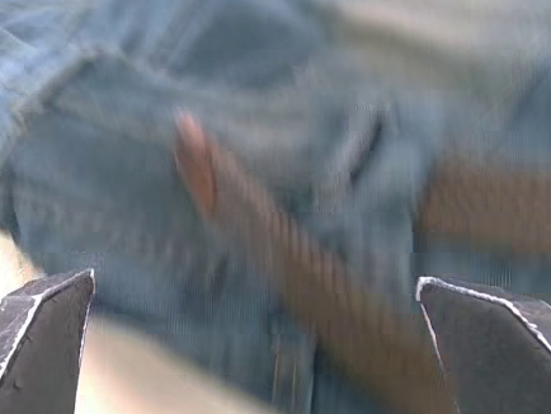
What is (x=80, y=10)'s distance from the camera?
0.331 meters

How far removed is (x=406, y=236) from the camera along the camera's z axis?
0.179 m

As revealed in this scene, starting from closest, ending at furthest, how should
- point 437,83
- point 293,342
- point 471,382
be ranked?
point 471,382, point 293,342, point 437,83

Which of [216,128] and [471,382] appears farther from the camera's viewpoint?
[216,128]

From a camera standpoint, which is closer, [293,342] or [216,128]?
[293,342]

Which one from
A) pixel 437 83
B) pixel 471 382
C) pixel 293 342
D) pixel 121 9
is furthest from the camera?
pixel 121 9

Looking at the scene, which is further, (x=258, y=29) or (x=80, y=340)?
(x=258, y=29)

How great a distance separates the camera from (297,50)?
0.826 feet

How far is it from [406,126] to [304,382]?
0.111 meters

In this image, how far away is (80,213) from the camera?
0.675 ft

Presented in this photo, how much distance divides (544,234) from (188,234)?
0.125 m

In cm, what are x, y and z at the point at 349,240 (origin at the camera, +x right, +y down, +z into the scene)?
(2.6, 1.2, 18.0)

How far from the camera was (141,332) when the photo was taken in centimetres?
18.2

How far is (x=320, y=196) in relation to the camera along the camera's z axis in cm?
19.4

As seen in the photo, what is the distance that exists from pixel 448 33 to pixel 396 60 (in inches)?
1.11

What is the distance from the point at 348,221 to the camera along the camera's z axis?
185 millimetres

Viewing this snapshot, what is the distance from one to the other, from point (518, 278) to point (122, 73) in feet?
0.656

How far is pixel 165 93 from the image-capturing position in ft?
0.797

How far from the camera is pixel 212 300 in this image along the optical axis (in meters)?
0.181

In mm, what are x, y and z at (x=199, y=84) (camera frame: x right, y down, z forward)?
(-38, -61, 249)

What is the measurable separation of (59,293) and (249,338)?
0.099 m

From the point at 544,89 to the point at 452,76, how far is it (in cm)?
3.5

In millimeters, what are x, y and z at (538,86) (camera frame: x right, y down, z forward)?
(105, -48, 210)
